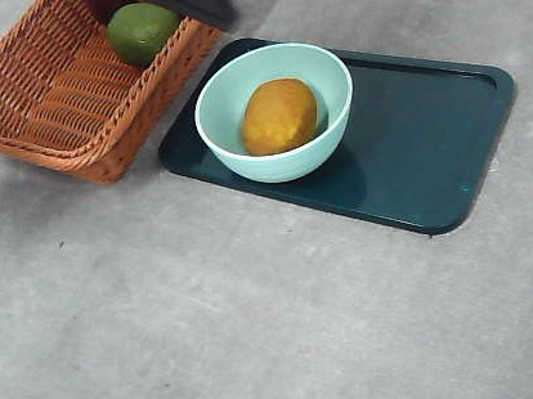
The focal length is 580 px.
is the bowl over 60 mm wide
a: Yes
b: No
a
